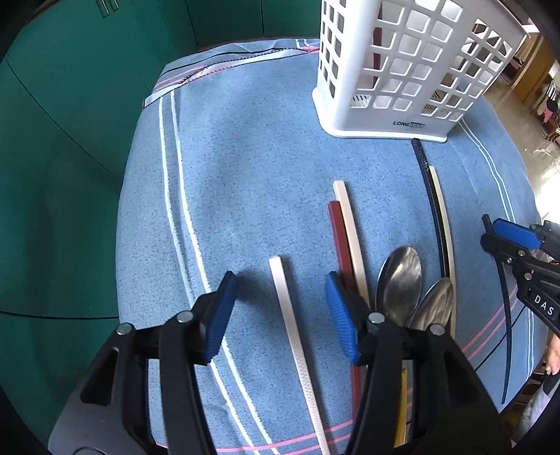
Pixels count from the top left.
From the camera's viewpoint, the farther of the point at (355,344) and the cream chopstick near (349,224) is the cream chopstick near (349,224).
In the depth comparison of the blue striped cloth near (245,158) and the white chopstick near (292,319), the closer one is the white chopstick.
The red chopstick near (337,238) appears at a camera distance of 13.1cm.
